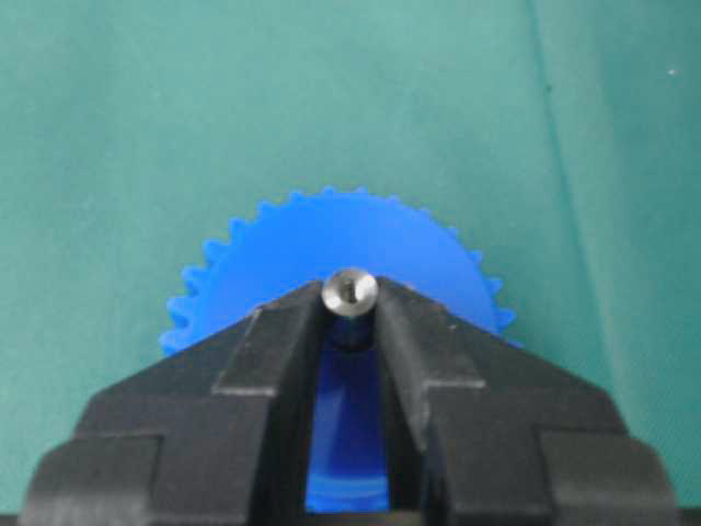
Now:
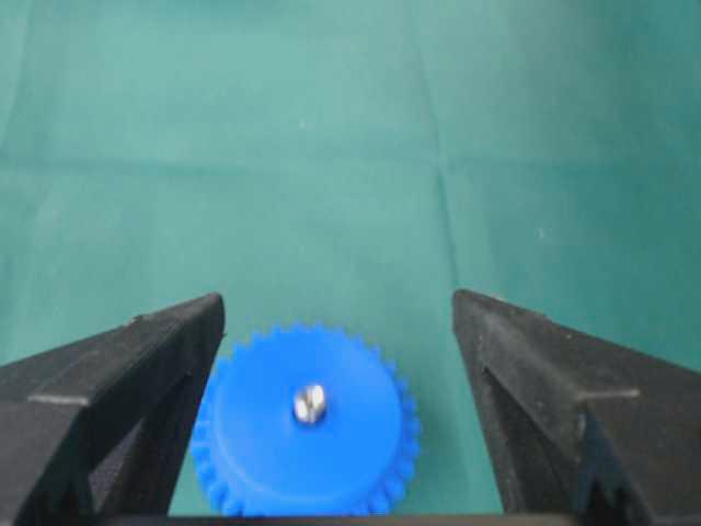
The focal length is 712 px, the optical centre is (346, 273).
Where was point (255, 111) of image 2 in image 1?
out of view
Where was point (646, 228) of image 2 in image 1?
out of view
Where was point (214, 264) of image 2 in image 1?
[181, 123]
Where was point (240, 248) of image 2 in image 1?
[221, 100]
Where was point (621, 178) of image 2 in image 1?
out of view
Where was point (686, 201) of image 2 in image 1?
out of view
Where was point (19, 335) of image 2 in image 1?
out of view
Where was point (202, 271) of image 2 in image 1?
[163, 132]
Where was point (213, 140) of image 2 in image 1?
out of view
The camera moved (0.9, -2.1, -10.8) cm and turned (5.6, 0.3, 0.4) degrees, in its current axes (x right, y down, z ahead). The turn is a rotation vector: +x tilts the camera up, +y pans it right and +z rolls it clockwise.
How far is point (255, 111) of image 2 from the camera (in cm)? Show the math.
Same point in image 1: out of view, so can't triangulate
Depth ≈ 37.9 cm
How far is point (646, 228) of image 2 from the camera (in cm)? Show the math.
Same point in image 1: out of view, so can't triangulate
Depth ≈ 36.4 cm
